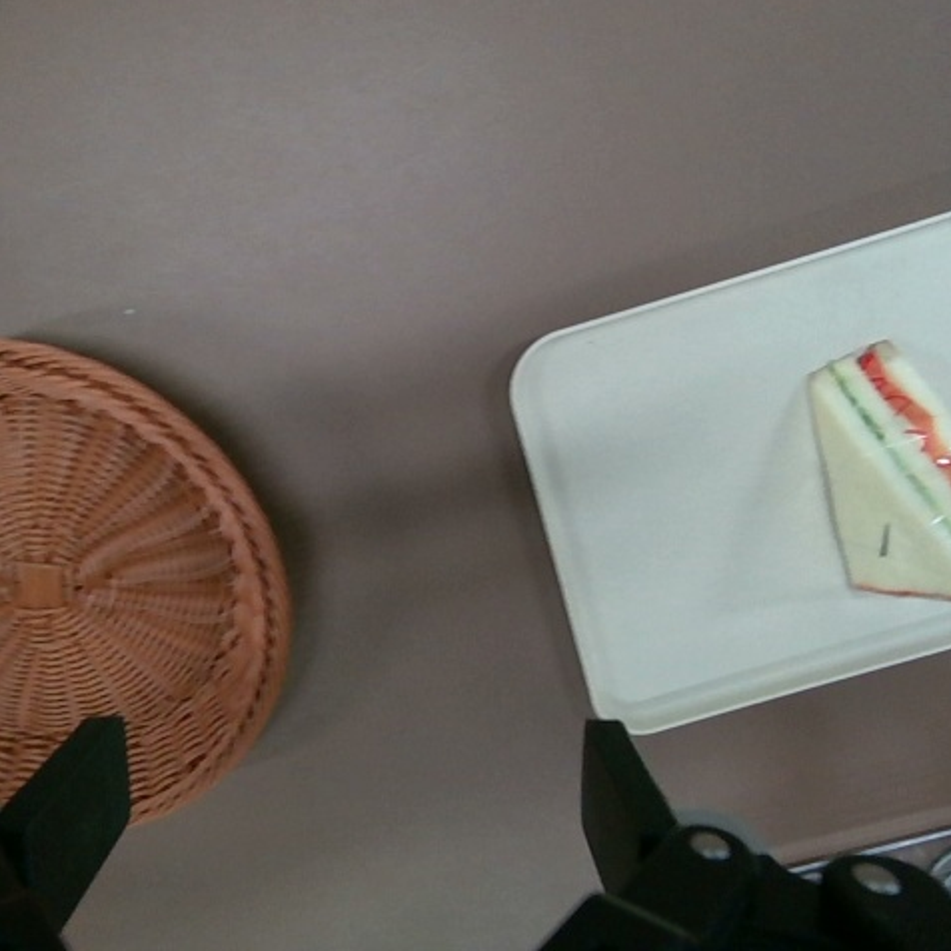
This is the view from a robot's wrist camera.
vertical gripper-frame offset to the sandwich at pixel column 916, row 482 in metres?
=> 0.013 m up
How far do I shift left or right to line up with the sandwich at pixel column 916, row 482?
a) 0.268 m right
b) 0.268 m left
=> a
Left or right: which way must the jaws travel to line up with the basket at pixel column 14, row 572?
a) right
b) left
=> b
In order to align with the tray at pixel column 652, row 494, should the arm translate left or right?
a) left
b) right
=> b
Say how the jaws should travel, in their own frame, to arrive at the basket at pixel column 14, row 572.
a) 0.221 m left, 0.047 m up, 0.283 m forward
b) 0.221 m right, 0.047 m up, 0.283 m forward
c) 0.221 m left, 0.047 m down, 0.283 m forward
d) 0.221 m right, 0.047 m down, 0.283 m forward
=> c
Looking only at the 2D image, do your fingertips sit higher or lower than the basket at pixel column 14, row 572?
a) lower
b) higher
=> a
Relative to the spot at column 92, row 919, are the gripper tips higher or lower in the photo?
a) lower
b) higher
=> b
